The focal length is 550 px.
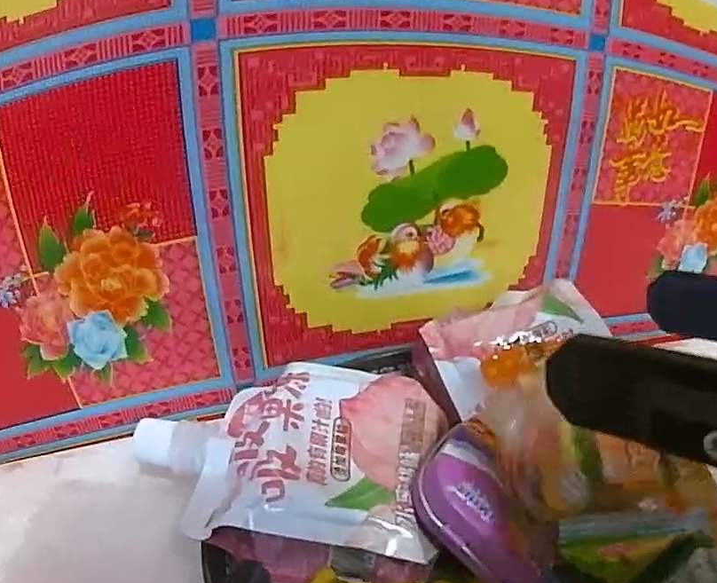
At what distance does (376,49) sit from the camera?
0.578ft

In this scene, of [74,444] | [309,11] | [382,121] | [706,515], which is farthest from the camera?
[74,444]

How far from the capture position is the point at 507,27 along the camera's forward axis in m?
0.18

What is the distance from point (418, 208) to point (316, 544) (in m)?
0.13

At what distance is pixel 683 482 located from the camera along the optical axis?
0.398ft

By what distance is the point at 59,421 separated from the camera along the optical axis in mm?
204

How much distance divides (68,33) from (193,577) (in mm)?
181

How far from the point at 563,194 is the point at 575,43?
6.8 centimetres

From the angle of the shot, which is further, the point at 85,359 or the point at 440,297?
the point at 440,297

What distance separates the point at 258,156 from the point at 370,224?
0.05 m

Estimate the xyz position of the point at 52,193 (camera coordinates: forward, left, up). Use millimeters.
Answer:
(166, 105, 40)

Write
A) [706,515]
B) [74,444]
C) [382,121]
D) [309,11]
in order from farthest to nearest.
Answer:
[74,444] → [382,121] → [309,11] → [706,515]

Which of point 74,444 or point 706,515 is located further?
point 74,444

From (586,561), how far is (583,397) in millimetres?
40

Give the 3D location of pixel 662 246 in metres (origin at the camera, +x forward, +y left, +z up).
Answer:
(0.251, -0.154, 0.031)

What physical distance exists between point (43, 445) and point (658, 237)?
310 millimetres

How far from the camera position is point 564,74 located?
196 mm

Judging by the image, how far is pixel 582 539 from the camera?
10.5 cm

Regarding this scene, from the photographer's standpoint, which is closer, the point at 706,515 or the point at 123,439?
the point at 706,515

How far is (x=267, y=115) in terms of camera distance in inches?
7.02

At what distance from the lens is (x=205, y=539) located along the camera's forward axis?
13.4cm

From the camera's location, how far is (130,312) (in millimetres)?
195

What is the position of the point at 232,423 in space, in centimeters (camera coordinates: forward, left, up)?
(16.1, 3.9, -3.9)
